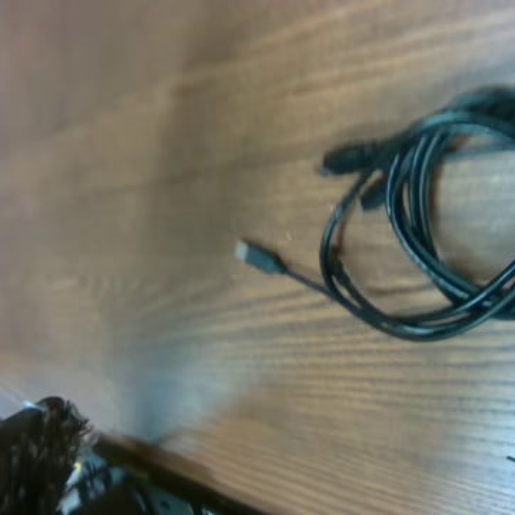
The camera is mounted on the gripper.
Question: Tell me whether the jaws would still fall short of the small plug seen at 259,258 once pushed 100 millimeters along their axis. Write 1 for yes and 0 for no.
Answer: 1

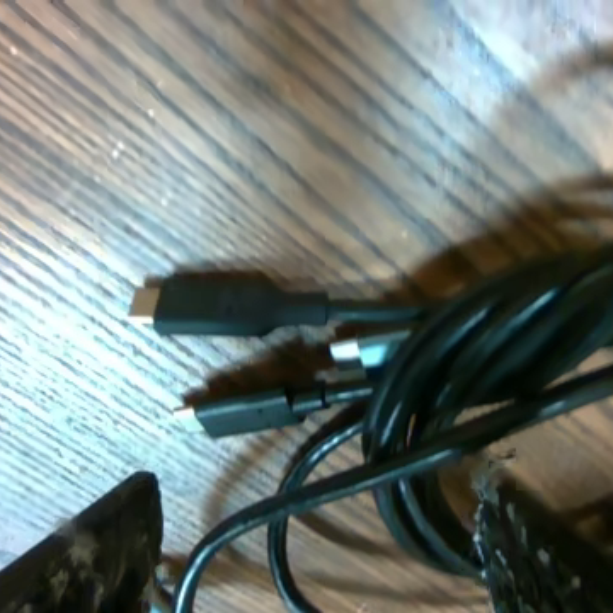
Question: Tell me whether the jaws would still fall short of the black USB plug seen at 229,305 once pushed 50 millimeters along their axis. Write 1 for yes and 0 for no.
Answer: 0

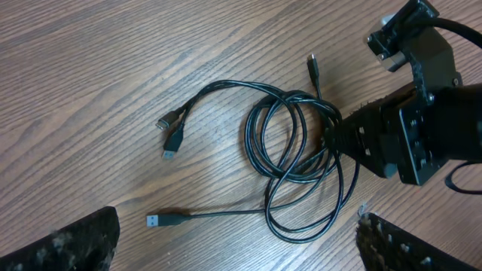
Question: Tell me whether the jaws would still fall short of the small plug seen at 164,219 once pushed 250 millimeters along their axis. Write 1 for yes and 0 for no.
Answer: 0

